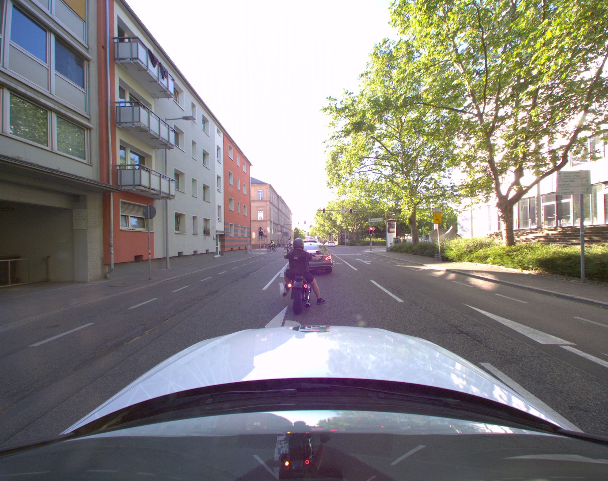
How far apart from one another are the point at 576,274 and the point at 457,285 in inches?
158

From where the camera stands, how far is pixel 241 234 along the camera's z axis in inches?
1083

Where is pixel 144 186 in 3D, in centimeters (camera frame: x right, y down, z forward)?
(-738, -232, 1023)

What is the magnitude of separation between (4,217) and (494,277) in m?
19.4

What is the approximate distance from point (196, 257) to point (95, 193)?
338 inches

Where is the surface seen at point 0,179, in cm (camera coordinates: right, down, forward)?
(-869, -167, 643)

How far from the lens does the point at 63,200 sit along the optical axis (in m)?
8.53

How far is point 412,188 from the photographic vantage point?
20729 mm

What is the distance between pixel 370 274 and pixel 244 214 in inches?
867

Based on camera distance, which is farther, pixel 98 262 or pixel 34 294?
pixel 98 262

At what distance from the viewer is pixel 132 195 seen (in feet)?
35.7

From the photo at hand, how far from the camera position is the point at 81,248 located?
8897mm

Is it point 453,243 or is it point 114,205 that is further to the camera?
point 453,243

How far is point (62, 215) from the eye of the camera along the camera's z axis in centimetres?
908

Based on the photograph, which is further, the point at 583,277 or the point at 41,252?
the point at 41,252

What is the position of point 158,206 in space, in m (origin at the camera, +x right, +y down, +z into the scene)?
(-8.38, -1.80, 12.75)

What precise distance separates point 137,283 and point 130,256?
238cm

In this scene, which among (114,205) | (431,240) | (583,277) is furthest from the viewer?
(431,240)

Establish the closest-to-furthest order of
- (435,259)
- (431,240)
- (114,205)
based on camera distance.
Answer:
1. (114,205)
2. (435,259)
3. (431,240)

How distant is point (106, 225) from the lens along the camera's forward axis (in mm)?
9515

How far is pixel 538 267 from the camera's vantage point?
8925 millimetres

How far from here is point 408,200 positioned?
745 inches

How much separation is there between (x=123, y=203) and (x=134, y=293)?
18.3 feet
